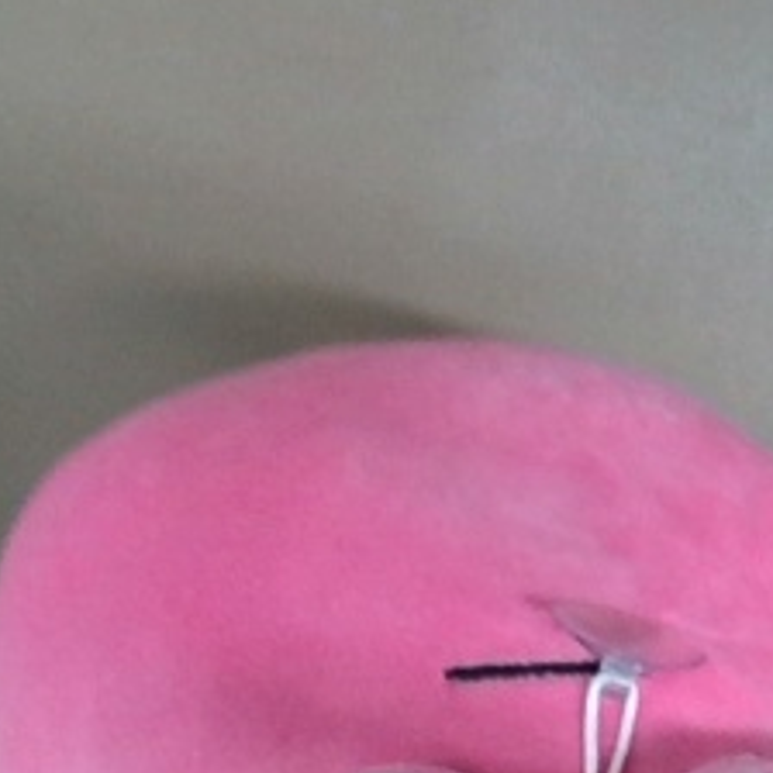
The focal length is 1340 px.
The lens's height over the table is 43 cm.
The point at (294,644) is 21 cm above the table.
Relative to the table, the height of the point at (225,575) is 18 cm.
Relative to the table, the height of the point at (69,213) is 0 cm.
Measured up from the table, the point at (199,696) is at 20 cm.
